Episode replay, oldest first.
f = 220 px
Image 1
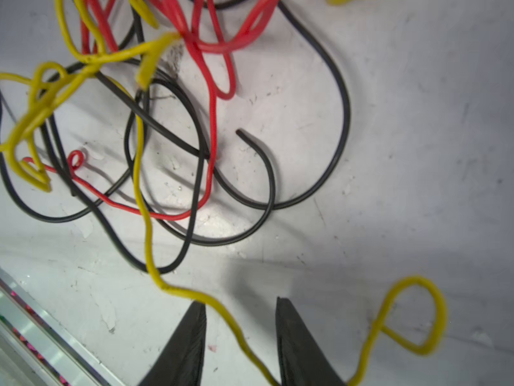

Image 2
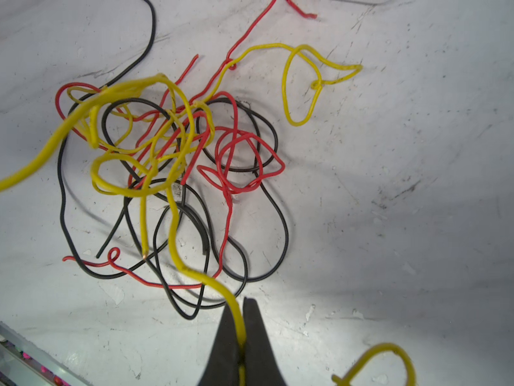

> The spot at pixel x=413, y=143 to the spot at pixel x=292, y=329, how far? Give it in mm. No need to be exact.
about 158 mm
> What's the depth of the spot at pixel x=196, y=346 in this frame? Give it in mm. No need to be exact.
about 179 mm
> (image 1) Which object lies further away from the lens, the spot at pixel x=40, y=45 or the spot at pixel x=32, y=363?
the spot at pixel x=32, y=363
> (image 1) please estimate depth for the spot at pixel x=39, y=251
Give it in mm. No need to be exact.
about 145 mm
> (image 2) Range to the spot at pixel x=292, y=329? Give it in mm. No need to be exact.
about 170 mm
